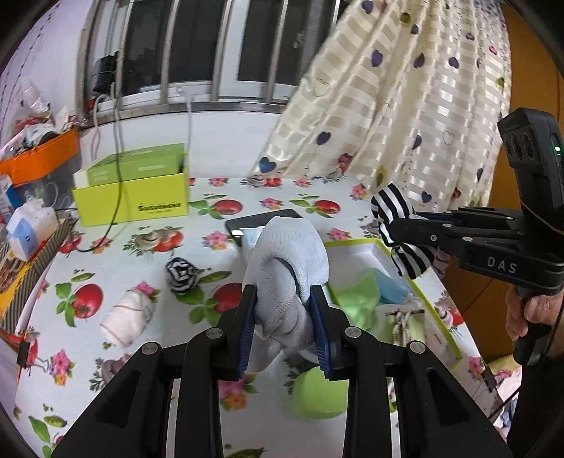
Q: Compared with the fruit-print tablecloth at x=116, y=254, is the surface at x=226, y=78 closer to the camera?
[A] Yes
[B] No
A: [B]
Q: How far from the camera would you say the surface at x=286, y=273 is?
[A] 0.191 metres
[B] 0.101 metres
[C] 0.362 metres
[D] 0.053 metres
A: [B]
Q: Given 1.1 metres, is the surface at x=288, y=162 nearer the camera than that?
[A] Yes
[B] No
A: [A]
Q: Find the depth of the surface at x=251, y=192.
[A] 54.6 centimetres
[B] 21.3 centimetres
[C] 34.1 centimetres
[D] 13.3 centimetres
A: [A]
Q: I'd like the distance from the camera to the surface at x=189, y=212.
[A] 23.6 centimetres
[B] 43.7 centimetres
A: [B]
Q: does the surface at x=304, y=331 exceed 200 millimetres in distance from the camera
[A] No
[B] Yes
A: [A]
